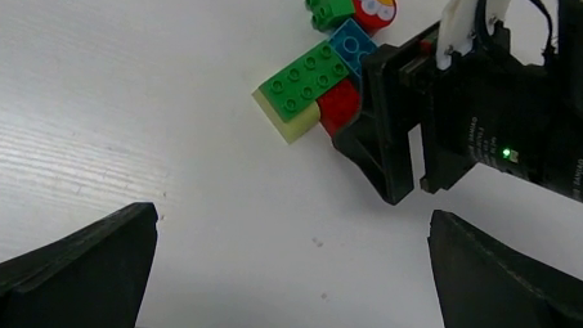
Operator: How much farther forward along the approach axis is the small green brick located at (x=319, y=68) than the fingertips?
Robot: 205 millimetres
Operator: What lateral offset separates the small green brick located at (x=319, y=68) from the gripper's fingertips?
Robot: right by 11 millimetres
